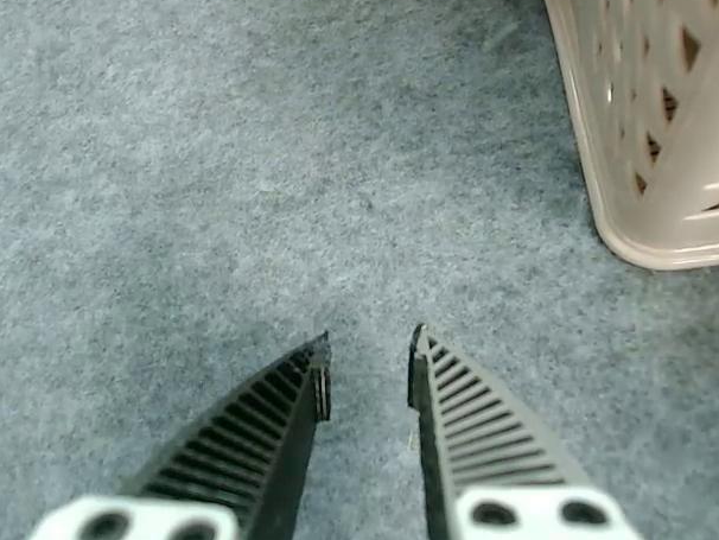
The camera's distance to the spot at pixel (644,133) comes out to 12.7 cm.
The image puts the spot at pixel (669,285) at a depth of 15.5 cm.
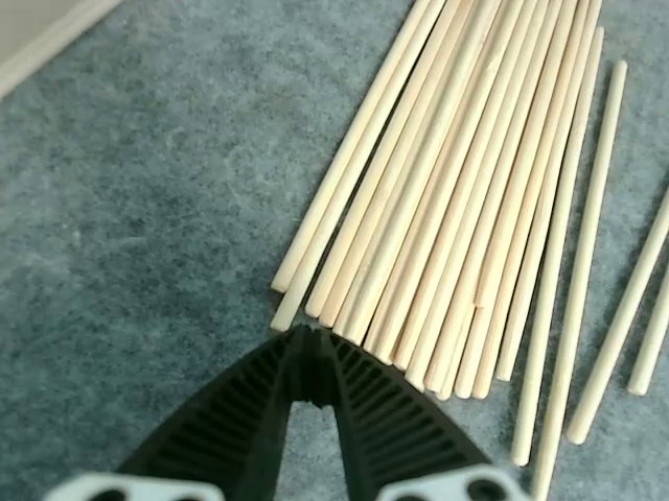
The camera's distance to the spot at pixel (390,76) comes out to 20.2 cm.
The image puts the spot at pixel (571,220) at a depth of 20.3 cm.
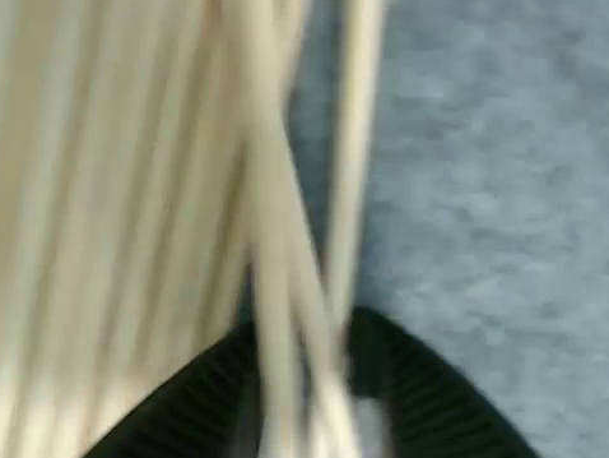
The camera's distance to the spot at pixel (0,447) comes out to 12.6 cm.
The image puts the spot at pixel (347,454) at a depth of 12.4 cm.
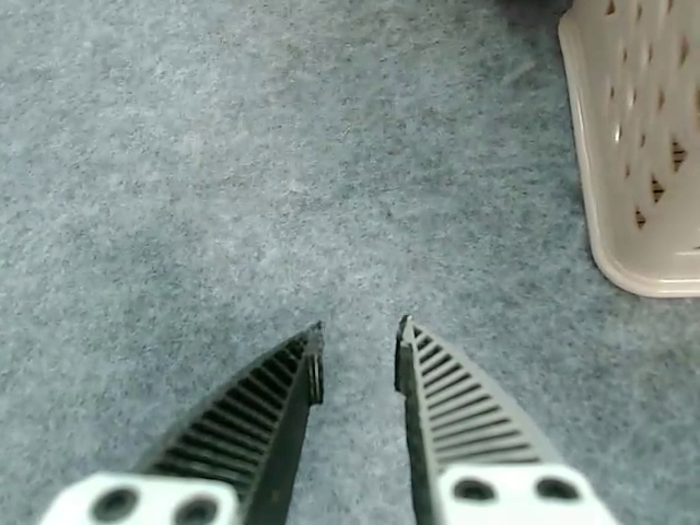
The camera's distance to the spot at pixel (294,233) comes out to 19.9 cm.
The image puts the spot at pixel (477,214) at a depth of 18.7 cm.
